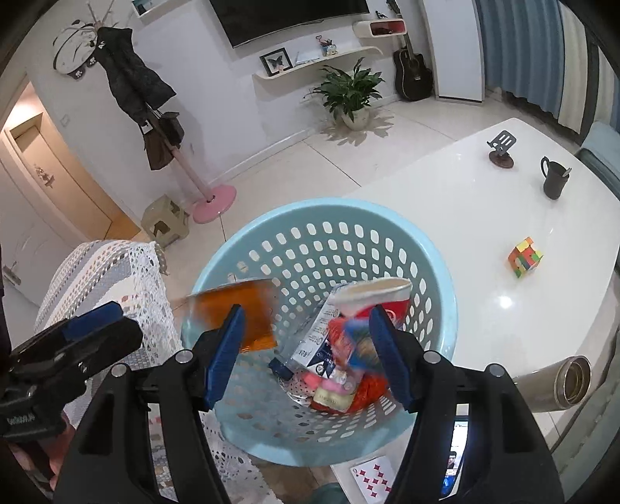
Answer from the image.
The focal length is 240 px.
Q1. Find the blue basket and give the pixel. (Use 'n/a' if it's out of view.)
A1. (318, 237)

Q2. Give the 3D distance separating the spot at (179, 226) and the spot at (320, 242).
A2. around 1495mm

